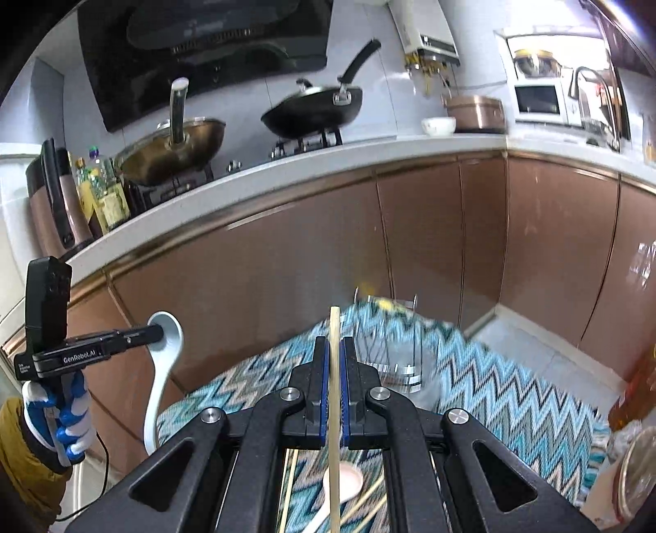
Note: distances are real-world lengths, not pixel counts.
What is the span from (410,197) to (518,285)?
0.688 meters

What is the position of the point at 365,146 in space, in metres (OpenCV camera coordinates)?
(0.063, -0.259, 0.443)

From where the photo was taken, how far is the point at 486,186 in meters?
0.668

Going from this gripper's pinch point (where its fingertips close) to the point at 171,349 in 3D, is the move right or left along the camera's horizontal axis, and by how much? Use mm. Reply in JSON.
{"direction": "left", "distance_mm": 158}

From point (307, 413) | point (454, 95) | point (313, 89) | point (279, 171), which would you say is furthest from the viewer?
point (454, 95)

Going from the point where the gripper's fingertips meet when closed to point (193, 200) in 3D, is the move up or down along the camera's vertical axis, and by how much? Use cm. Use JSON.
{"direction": "up", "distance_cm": 16.3}

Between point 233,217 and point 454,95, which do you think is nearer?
point 233,217

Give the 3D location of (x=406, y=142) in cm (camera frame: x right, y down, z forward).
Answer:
(15.9, -29.9, 47.6)

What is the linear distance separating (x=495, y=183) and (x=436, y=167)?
32.3 centimetres

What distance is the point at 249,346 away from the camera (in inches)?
19.59

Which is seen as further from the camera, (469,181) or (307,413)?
(469,181)

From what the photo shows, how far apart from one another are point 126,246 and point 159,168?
26.8 centimetres

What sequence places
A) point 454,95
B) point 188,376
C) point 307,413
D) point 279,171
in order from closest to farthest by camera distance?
point 307,413, point 279,171, point 188,376, point 454,95

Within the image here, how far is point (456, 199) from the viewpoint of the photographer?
0.620 m

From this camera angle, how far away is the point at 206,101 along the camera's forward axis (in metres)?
0.687

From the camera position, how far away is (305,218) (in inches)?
17.92

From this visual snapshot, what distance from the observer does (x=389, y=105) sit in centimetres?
100.3

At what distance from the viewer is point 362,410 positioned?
0.076 m

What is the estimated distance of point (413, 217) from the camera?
57.0cm

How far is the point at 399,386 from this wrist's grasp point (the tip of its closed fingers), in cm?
17.5

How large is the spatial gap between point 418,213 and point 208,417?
0.600 m

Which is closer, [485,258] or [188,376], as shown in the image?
[188,376]

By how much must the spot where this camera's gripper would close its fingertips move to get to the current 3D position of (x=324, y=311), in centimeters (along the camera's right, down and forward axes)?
(-2.1, 3.4, 42.2)

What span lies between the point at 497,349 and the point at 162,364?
108.3 cm

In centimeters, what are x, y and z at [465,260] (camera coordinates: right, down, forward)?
(42.4, -6.0, 73.2)

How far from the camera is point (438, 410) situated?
30.8cm

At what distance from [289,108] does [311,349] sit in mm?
595
